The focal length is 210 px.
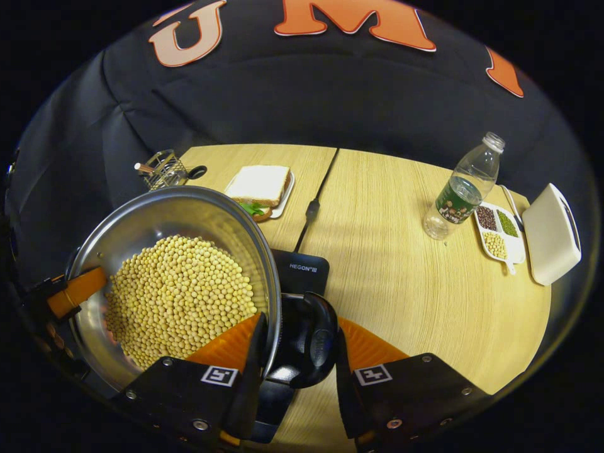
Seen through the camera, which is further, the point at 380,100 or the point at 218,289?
the point at 380,100

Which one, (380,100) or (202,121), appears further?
(202,121)

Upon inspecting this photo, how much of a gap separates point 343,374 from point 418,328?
224mm

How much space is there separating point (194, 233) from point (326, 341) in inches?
7.95

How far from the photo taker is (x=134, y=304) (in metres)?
0.17

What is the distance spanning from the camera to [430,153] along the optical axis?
432mm

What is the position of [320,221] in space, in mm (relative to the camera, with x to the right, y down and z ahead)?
(32, -10, 345)

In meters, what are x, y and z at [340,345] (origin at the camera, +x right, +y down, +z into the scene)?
(0.023, 0.077, 0.095)

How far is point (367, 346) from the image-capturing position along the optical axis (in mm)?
88

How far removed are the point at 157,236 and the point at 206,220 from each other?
0.297ft

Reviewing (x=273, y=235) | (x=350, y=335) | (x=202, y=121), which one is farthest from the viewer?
(x=202, y=121)

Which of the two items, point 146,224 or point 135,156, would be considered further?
point 135,156

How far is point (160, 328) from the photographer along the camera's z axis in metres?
0.16

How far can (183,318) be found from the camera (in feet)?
0.55

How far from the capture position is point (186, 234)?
0.732ft

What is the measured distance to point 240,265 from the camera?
204 millimetres

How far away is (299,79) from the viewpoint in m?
0.34

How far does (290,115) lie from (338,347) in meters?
0.54

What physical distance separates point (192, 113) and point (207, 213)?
53.9 cm

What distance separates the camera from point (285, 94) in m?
0.39

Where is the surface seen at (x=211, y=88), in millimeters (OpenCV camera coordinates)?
(-242, -437, 384)

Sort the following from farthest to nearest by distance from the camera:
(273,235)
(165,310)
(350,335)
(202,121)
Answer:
(202,121), (273,235), (165,310), (350,335)

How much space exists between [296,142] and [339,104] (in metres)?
0.18
